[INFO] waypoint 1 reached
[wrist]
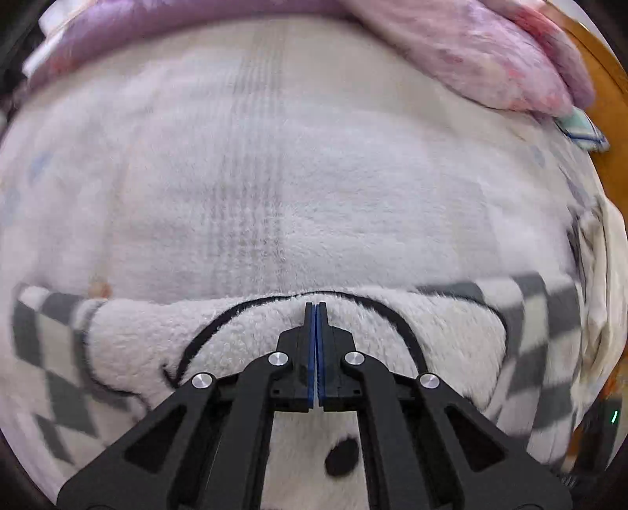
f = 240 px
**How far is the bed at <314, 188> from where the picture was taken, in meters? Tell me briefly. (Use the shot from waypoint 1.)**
I'd say 0.209 m.

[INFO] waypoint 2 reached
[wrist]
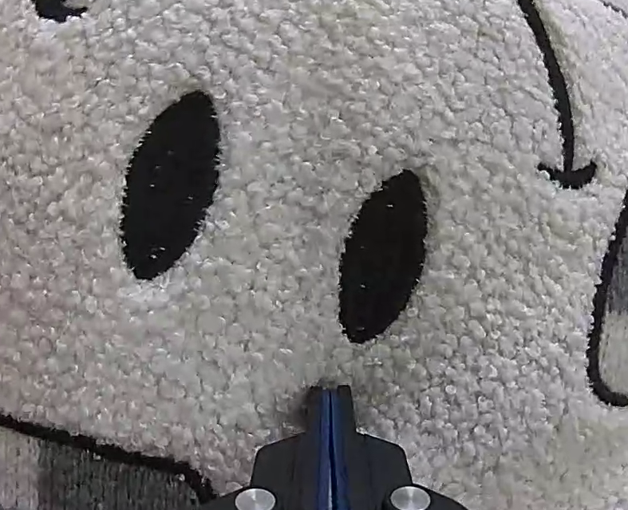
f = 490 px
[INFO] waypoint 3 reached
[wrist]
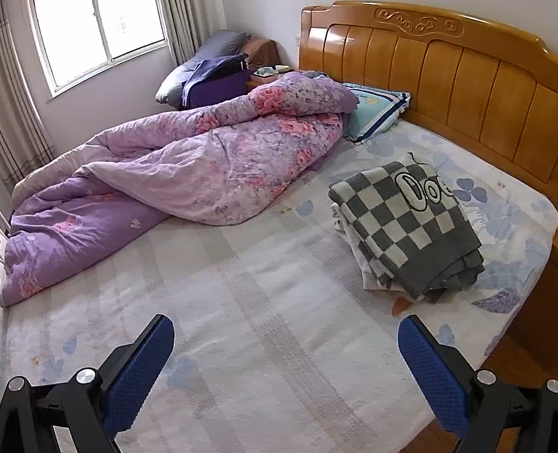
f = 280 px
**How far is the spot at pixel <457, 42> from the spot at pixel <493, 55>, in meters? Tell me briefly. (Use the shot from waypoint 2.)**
I'd say 0.013 m.

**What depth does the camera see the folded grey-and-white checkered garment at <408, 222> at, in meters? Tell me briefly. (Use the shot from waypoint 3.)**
Looks like 0.629 m.

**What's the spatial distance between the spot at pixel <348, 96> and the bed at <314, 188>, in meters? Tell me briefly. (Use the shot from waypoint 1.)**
Around 0.156 m, point to point.

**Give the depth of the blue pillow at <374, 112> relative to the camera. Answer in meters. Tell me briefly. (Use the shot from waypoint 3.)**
1.172 m or so.

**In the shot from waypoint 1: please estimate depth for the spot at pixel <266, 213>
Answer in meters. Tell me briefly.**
About 0.197 m.

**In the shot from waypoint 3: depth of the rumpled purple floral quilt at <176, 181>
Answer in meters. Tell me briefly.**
Maybe 0.848 m.

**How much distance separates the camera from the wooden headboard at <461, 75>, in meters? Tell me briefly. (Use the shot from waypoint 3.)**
I'd estimate 0.891 m.

